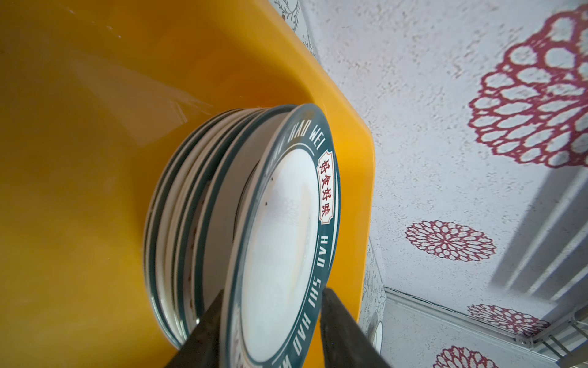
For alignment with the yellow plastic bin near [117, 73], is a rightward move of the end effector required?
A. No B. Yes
A.
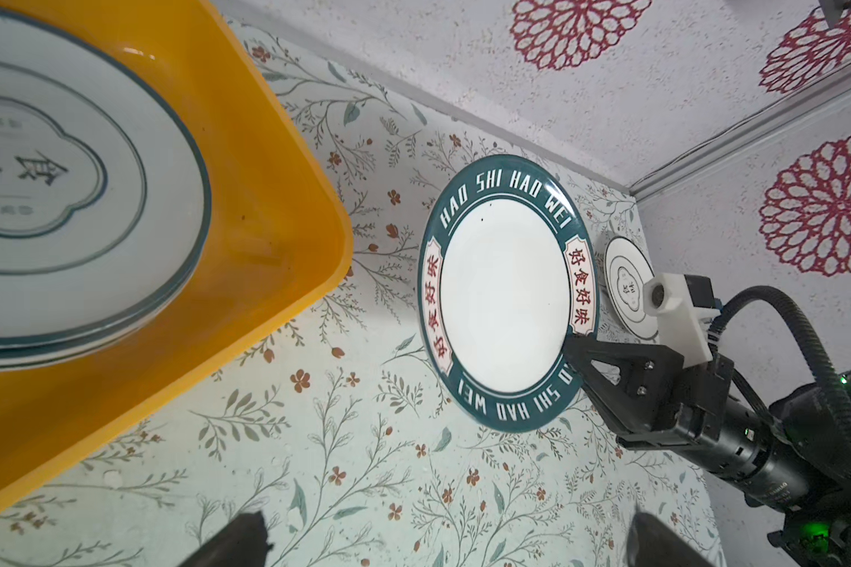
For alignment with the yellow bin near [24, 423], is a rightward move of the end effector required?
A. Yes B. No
B.
